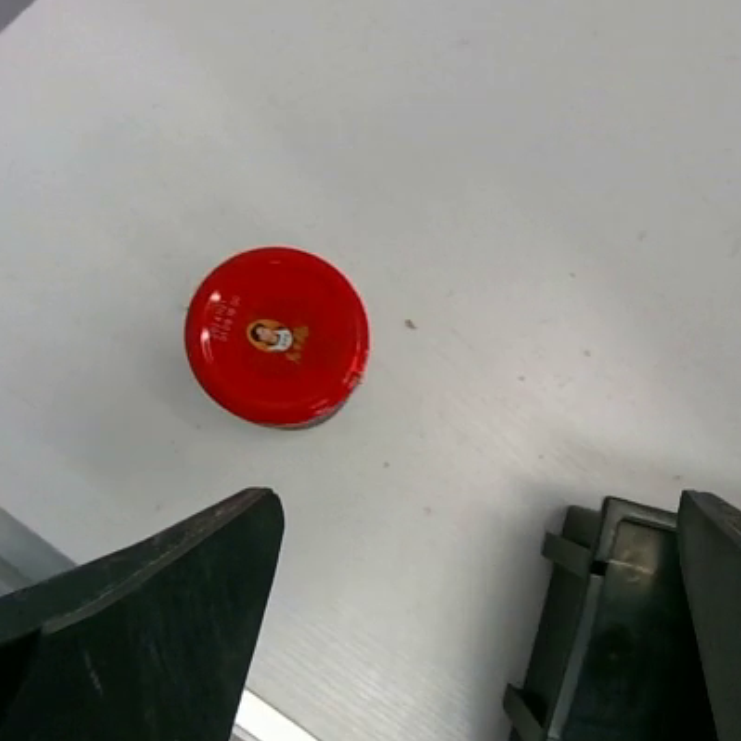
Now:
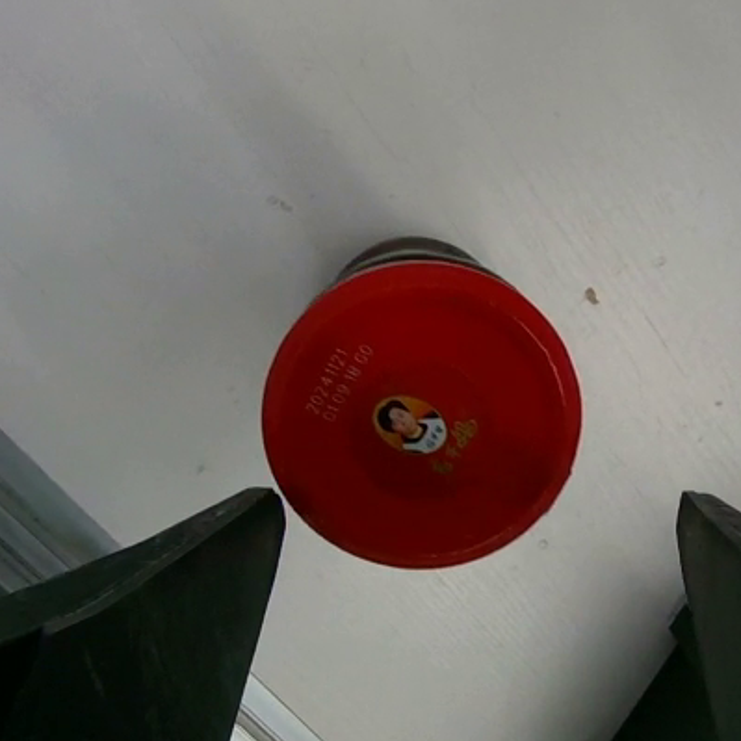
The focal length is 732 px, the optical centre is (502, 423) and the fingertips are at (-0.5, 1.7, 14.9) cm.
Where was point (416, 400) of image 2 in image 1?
[271, 320]
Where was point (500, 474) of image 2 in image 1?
[325, 357]
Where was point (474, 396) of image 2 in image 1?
[305, 313]
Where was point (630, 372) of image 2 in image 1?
[452, 370]
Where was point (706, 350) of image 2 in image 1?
[500, 343]
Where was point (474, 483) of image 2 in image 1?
[312, 364]
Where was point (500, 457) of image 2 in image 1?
[323, 346]
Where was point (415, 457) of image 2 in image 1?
[275, 353]
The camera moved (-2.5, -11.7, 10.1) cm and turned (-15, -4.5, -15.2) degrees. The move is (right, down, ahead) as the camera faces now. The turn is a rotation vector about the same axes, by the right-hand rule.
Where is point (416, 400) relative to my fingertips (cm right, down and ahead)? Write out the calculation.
Match in image 1: (271, 320)
Lens distortion: small
Without the rotation = (271, 320) rotated by (15, 4.5, 15.2) degrees = (379, 63)
Shift in y = 63 - 400 = -337 px
Pixels from centre = 63 - 423 = -360 px
Depth = (focal length * move down - pixels from centre * move ahead) / shift = (732 * (-11.7) - (-360) * 10.1) / (-337) = (-8564.4 - (-3636)) / (-337) = -4928.4 / (-337) = 14.6 cm
Right of the camera = (x - centre x) * depth / focal length = (416 - 502) * 14.6 / 732 = -1.7 cm
Down from the camera = (y - centre y) * depth / focal length = (400 - 423) * 14.6 / 732 = -0.5 cm
Offset = (right, down, depth) - fingertips = (-1.7, -0.5, 14.6) - (-0.5, 1.7, 14.9) = (-1.2, -2.2, -0.3) cm
Between the fingers? maybe
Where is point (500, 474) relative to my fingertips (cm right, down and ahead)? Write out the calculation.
Match in image 1: (325, 357)
Lens distortion: small
Without the rotation = (325, 357) rotated by (15, 4.5, 15.2) degrees = (425, 119)
Shift in y = 119 - 474 = -355 px
Pixels from centre = 119 - 423 = -304 px
Depth = (focal length * move down - pixels from centre * move ahead) / shift = (732 * (-11.7) - (-304) * 10.1) / (-355) = (-8564.4 - (-3070.4)) / (-355) = -5494 / (-355) = 15.5 cm
Right of the camera = (x - centre x) * depth / focal length = (500 - 502) * 15.5 / 732 = 0.0 cm
Down from the camera = (y - centre y) * depth / focal length = (474 - 423) * 15.5 / 732 = 1.1 cm
Offset = (right, down, depth) - fingertips = (0.0, 1.1, 15.5) - (-0.5, 1.7, 14.9) = (0.5, -0.6, 0.6) cm
Between the fingers? maybe
